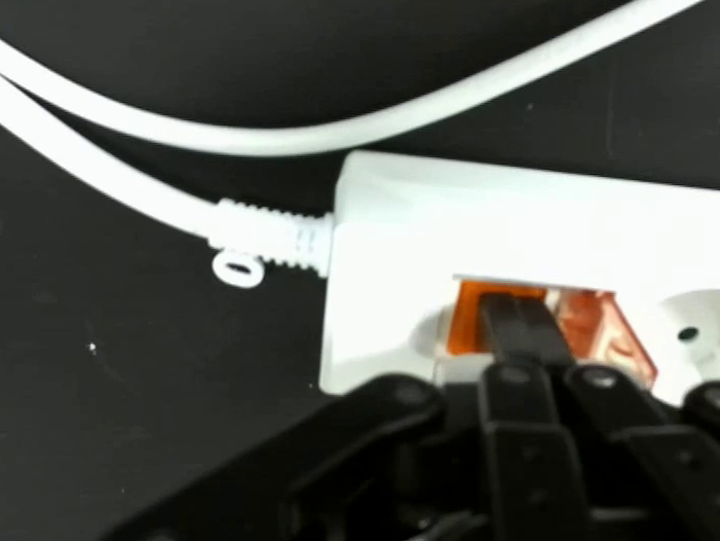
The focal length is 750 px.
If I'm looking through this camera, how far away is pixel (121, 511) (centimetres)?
27.2 cm

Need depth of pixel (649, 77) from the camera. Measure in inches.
6.9 in

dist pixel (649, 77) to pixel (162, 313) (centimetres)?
14.6 cm

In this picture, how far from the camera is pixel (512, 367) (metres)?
0.130 m

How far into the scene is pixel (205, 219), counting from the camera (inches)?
7.4 in

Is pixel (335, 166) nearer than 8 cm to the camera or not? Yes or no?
no

